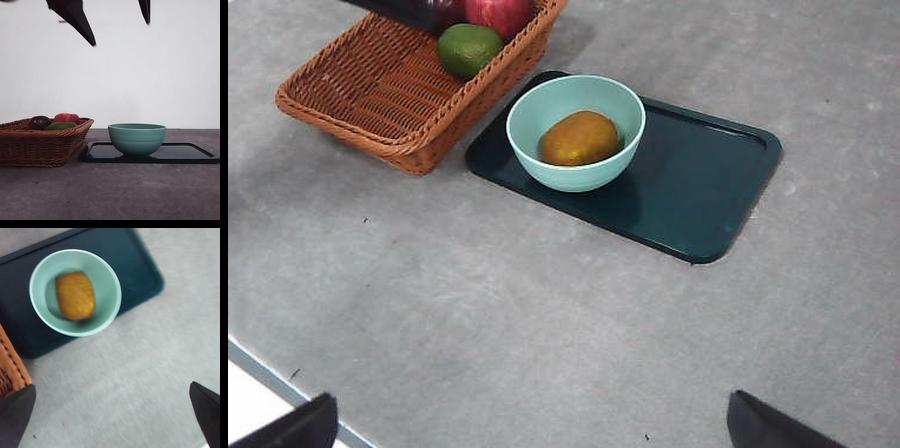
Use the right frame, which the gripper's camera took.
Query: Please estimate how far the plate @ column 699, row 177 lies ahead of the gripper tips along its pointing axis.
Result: To be level with the plate @ column 699, row 177, the gripper must still advance 37.5 cm.
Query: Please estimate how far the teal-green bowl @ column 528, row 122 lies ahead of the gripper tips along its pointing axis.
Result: To be level with the teal-green bowl @ column 528, row 122, the gripper must still advance 40.8 cm.
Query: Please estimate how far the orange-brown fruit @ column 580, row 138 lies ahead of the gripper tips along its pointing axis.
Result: To be level with the orange-brown fruit @ column 580, row 138, the gripper must still advance 37.2 cm.
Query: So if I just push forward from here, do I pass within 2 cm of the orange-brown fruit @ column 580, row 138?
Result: No
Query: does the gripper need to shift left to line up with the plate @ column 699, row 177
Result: No
